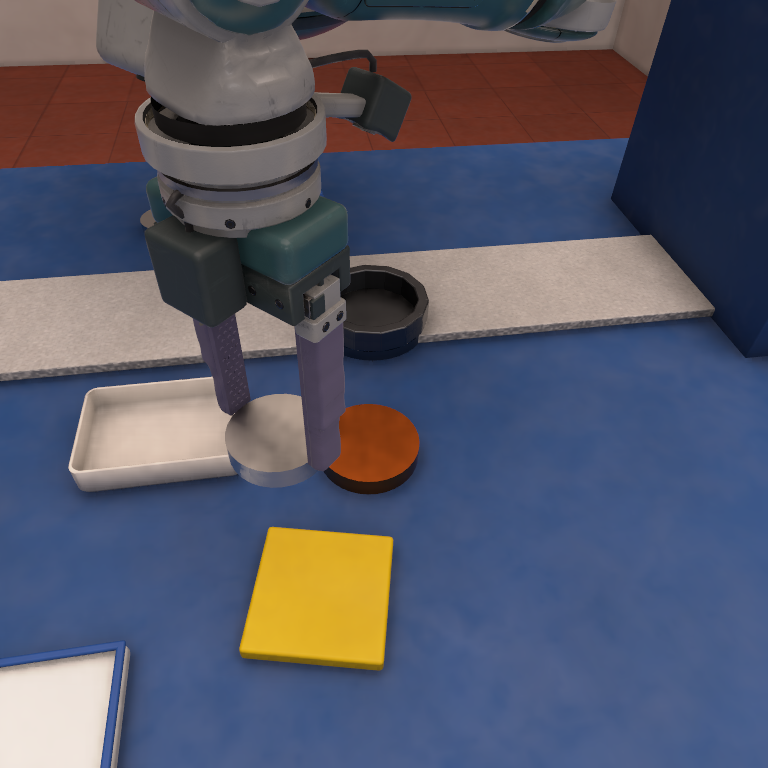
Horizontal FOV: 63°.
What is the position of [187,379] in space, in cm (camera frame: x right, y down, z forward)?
(-18.5, -0.4, 59.0)

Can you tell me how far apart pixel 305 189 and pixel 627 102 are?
3.821m

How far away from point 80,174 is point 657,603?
0.933 m

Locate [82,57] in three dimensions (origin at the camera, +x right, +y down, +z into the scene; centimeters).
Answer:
(-176.2, -190.8, 366.4)

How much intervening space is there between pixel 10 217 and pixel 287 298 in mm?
776

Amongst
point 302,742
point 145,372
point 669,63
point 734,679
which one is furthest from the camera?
point 669,63

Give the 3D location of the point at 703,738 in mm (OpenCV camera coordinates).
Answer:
(208, 231, 409)

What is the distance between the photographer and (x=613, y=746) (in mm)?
404

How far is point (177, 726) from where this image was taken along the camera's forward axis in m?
0.406

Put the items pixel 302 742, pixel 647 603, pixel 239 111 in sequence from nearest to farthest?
pixel 239 111, pixel 302 742, pixel 647 603

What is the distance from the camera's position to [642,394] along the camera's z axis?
0.633 meters

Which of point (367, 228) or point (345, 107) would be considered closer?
point (345, 107)

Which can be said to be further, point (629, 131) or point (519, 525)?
point (629, 131)

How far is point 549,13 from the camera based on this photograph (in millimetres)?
280

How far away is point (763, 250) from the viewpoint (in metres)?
0.634

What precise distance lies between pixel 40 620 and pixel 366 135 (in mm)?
2983

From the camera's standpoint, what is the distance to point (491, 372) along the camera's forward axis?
650 millimetres

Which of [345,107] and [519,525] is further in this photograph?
[519,525]

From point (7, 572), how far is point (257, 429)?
271 millimetres

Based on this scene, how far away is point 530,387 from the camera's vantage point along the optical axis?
636 millimetres

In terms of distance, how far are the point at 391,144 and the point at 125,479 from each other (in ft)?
9.168

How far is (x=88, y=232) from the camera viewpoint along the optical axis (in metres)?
0.821

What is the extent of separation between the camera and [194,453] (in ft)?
1.838
